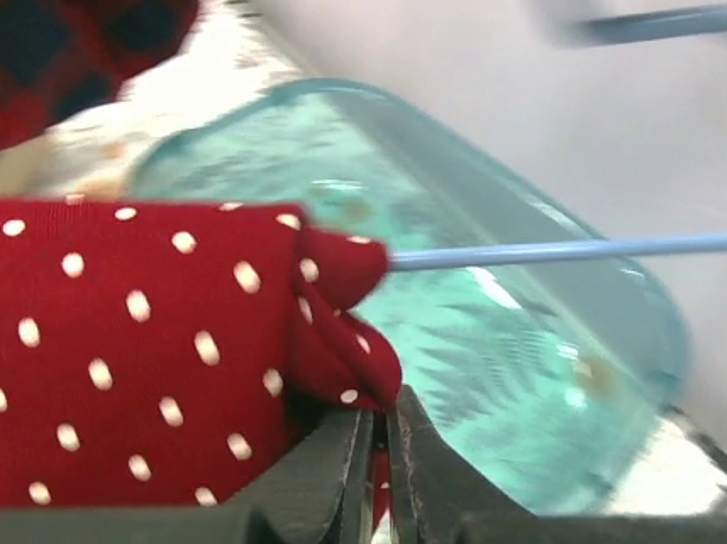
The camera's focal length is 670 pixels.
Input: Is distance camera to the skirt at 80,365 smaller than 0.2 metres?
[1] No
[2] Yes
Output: 2
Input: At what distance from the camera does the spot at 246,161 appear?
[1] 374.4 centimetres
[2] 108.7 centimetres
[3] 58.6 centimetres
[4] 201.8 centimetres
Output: 3
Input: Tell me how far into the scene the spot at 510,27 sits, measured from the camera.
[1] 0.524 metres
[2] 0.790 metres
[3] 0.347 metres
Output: 1
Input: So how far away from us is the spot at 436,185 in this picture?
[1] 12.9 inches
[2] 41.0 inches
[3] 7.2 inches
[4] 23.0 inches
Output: 4
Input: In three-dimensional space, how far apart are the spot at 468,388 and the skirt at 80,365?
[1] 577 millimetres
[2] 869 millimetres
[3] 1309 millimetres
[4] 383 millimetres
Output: 4
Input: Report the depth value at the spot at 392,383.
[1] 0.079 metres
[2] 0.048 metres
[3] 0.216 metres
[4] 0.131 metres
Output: 4
